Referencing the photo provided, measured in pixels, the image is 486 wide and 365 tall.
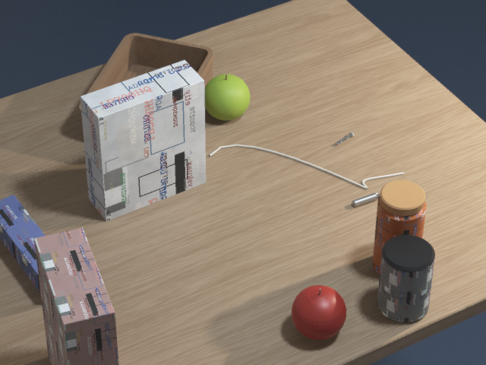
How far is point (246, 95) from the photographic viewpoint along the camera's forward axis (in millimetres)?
2416

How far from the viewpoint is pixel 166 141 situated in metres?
2.227

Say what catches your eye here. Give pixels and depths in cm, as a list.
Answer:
- can [405, 278]: 203.9 cm

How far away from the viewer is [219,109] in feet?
7.890

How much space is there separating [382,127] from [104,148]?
51.1 centimetres

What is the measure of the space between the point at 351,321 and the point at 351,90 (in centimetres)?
53.9

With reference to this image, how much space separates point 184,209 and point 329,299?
1.123 feet

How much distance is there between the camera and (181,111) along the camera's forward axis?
7.242 ft

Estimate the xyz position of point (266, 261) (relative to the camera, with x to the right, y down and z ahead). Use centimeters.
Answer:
(3.6, 11.7, 219.6)

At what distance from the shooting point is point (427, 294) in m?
2.079

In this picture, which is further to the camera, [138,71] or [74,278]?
[138,71]

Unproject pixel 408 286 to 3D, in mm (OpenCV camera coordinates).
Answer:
(229, 144, 2048)

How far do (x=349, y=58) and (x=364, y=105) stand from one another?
0.441ft

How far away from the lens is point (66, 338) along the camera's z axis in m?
1.805

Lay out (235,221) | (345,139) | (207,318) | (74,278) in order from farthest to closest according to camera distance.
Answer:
(345,139)
(235,221)
(207,318)
(74,278)

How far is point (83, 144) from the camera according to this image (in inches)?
94.48

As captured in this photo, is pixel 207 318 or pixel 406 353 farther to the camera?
pixel 406 353

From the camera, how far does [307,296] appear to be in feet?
6.707
